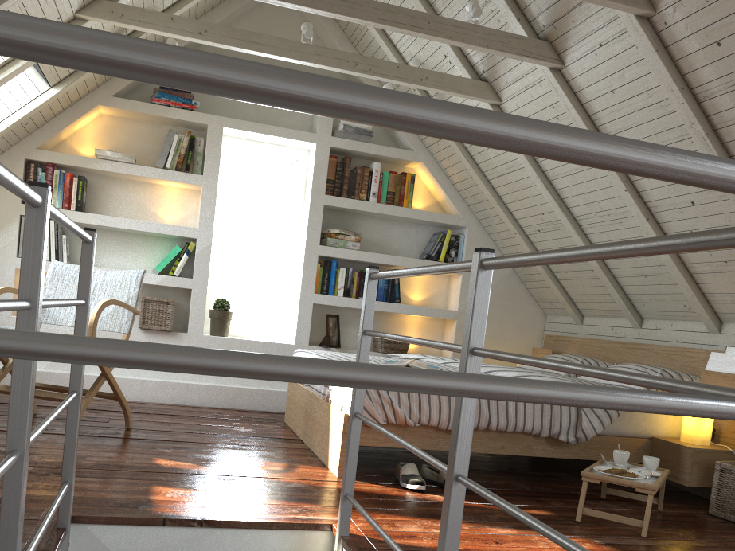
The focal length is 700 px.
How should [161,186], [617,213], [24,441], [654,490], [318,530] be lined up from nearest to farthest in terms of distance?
[24,441]
[318,530]
[654,490]
[617,213]
[161,186]

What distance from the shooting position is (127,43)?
406mm

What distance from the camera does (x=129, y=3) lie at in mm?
3595

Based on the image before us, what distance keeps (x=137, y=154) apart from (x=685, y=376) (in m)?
3.49

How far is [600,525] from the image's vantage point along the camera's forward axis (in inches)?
99.9

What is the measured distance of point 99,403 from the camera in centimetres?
403

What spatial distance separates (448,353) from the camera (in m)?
5.00

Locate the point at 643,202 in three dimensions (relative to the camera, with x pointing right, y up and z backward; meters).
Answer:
(1.31, 0.34, -3.41)

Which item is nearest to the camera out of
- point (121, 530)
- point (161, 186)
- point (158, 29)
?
point (121, 530)

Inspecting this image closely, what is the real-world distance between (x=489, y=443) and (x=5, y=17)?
2.88 metres

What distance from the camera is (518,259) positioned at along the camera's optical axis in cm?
122

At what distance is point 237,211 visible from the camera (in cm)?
492

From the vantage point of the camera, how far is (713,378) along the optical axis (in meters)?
3.25

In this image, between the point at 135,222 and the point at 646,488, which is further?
the point at 135,222

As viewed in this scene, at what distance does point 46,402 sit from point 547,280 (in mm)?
3170

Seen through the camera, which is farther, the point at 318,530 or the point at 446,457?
the point at 446,457

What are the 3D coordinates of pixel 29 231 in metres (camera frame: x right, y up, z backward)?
(-0.55, 0.07, -1.15)

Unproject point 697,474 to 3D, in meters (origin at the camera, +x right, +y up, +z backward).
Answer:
(1.45, -0.87, -3.02)

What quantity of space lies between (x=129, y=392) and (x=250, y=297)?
3.58 feet

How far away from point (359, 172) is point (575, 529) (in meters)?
2.99

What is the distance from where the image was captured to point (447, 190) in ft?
16.3

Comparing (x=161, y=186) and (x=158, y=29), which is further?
(x=161, y=186)

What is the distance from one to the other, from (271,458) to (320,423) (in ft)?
0.97
